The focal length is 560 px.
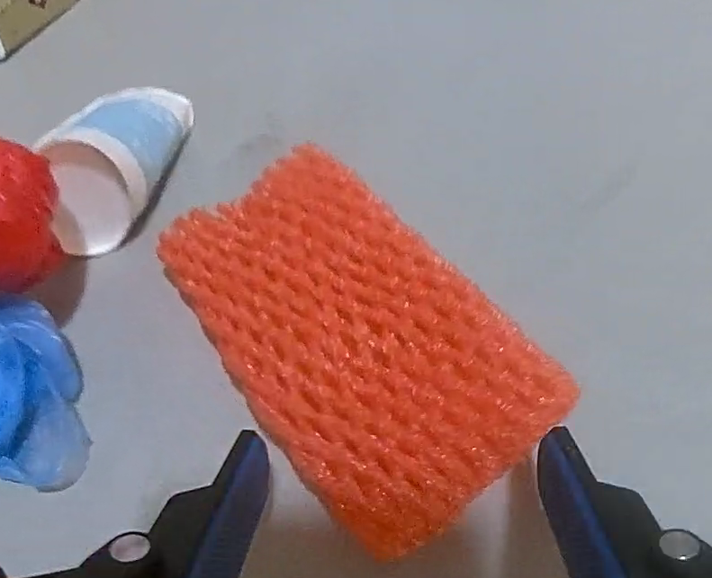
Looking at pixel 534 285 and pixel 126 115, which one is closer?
pixel 534 285

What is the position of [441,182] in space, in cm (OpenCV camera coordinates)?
(3.1, -4.0, 20.0)

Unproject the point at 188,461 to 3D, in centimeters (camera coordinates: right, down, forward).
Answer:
(-4.9, 4.9, 14.8)

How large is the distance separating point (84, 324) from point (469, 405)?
0.461 ft

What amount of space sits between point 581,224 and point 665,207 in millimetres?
36

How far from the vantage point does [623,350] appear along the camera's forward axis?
0.479 ft

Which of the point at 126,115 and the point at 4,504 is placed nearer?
the point at 4,504

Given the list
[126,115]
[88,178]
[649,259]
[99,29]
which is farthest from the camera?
[99,29]

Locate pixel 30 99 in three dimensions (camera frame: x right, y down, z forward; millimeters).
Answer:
(-235, -134, 329)

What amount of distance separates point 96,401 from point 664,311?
0.600ft

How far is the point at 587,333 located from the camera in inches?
5.97

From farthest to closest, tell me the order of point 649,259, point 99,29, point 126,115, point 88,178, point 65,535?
1. point 99,29
2. point 126,115
3. point 88,178
4. point 649,259
5. point 65,535

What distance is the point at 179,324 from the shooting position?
18.0 centimetres

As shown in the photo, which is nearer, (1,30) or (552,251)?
(552,251)

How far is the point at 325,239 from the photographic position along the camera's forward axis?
0.169 metres

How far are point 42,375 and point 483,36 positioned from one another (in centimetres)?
25.6

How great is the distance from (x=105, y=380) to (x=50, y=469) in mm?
36

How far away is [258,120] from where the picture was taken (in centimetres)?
24.6

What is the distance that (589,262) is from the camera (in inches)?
6.56

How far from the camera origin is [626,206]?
0.586 ft

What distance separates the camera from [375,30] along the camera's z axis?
284mm

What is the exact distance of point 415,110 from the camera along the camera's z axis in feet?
0.754

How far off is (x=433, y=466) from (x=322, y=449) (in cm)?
2.7
